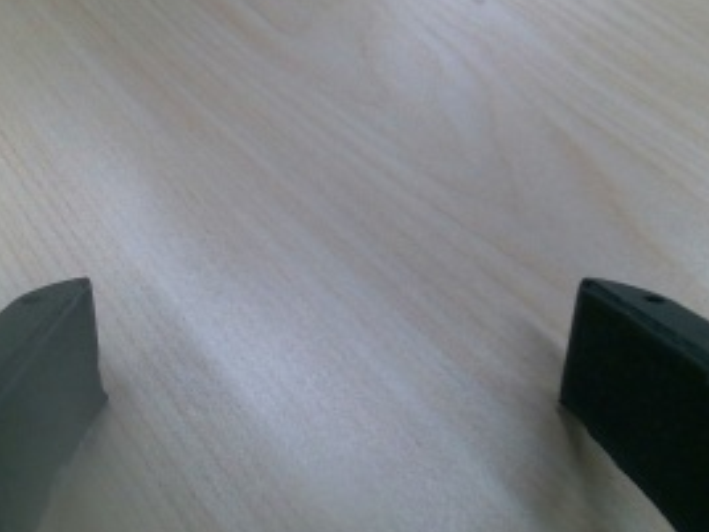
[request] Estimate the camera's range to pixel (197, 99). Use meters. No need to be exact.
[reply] 0.13 m
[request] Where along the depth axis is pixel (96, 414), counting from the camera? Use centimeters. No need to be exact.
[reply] 10 cm
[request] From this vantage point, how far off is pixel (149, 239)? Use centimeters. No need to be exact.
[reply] 11 cm
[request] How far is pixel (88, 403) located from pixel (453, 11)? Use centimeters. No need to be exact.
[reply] 13 cm
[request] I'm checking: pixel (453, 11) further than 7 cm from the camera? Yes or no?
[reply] Yes
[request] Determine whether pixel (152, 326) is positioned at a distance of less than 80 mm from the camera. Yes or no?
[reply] No
